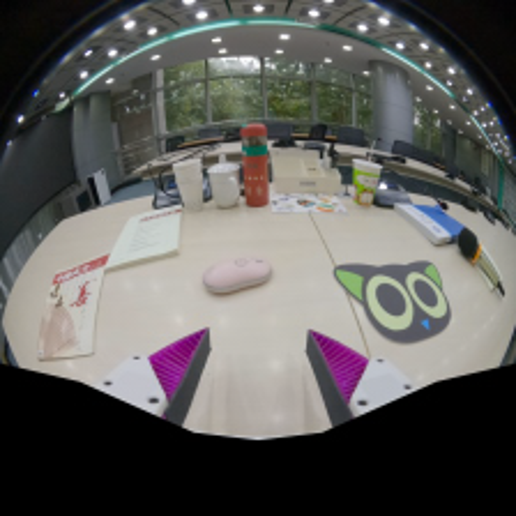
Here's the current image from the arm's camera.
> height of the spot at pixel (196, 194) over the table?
Roughly 4.9 centimeters.
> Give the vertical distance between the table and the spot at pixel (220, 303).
Roughly 0.0 centimeters.
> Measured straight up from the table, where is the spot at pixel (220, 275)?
Roughly 2.7 centimeters.
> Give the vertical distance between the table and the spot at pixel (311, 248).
Roughly 0.0 centimeters.
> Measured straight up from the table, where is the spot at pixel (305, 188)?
Roughly 1.8 centimeters.
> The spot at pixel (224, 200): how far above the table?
Roughly 2.6 centimeters.
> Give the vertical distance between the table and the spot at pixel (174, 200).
Roughly 1.8 centimeters.
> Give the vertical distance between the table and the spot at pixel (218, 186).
Roughly 6.7 centimeters.
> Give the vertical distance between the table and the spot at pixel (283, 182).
Roughly 3.7 centimeters.
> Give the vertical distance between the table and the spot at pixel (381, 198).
Roughly 2.4 centimeters.
